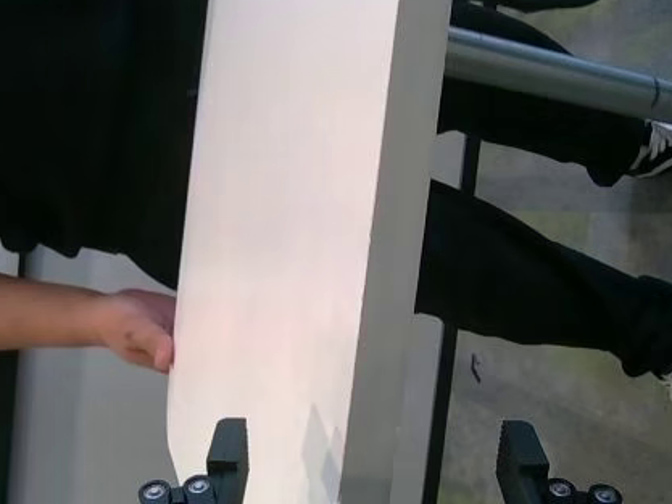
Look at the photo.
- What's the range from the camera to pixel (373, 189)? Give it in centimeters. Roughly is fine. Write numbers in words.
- Seventeen centimetres.
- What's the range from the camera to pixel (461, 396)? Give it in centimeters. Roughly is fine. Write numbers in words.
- One hundred fifty-six centimetres.
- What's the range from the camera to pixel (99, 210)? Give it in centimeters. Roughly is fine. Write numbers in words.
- Sixty-three centimetres.
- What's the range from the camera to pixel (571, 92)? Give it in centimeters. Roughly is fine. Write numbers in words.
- Forty-one centimetres.
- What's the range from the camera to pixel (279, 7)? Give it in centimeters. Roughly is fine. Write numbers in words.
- Twenty-nine centimetres.
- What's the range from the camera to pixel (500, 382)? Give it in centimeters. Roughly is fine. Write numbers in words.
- One hundred forty-two centimetres.
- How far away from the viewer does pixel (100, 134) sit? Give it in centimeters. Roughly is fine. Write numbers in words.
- Fifty-nine centimetres.
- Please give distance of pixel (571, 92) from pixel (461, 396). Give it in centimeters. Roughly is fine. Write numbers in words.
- One hundred twenty-five centimetres.
